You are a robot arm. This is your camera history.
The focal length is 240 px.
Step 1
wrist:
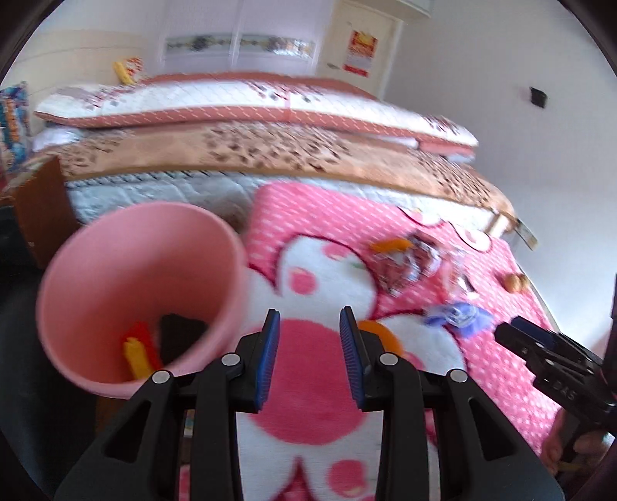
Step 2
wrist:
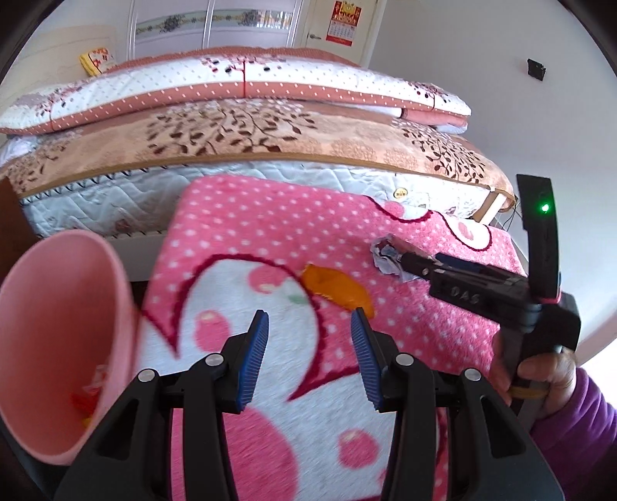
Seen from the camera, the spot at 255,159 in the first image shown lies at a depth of 457 mm.
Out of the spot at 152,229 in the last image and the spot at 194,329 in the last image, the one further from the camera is the spot at 152,229 in the last image.
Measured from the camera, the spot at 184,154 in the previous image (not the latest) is 425 mm away.
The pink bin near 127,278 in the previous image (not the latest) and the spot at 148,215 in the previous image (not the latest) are 93 mm apart.
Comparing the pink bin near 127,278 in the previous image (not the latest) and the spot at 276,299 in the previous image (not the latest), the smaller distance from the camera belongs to the spot at 276,299 in the previous image (not the latest).
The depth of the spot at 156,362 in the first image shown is 239 mm.
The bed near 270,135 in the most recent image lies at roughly 397 mm from the camera.
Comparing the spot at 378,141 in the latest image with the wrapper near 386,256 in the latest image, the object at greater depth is the spot at 378,141 in the latest image.
